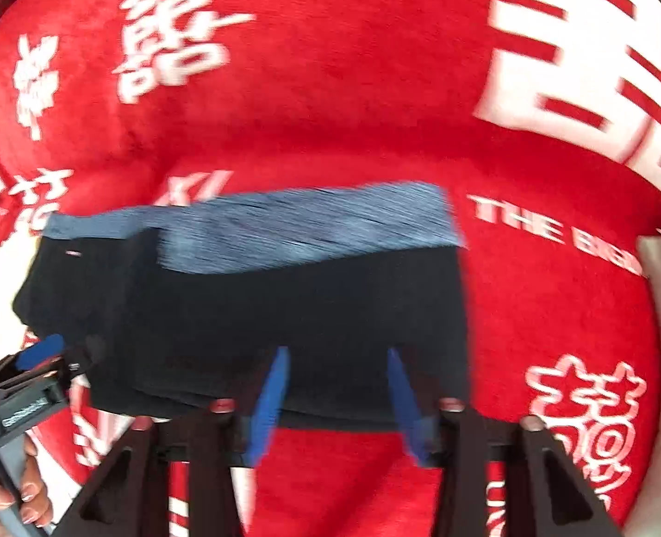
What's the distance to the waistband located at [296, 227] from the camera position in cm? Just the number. 21.2
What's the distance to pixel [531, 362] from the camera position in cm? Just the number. 16.0
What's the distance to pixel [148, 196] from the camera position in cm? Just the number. 30.7
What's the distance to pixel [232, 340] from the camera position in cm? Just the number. 17.6
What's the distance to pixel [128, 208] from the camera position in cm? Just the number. 29.2
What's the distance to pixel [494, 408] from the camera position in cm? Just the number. 15.2
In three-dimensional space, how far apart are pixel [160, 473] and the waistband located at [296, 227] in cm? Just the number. 18.2
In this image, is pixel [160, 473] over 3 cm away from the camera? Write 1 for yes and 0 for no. 1
